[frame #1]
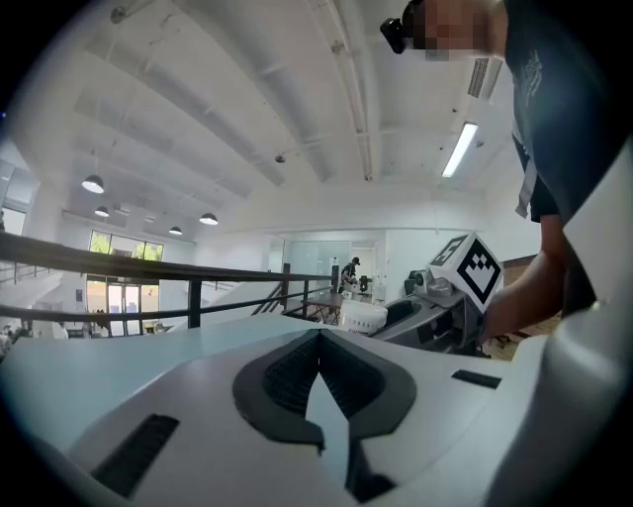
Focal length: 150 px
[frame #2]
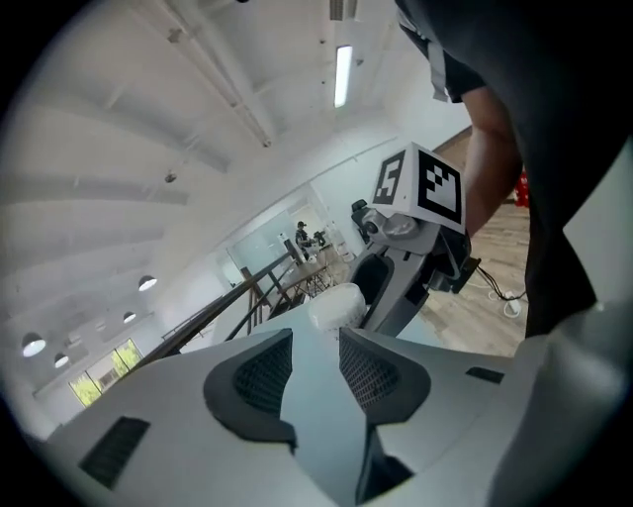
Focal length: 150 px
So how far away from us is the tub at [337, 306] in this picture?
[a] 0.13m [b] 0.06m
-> a
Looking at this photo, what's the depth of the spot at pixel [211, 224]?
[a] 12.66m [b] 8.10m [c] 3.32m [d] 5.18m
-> c
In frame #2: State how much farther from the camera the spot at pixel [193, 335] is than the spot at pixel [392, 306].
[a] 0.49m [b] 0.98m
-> a
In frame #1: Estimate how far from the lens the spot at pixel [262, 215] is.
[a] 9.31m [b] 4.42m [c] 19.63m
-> b
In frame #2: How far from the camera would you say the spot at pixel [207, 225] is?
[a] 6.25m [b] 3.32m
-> b
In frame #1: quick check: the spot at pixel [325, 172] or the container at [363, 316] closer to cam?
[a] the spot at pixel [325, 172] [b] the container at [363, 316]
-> b
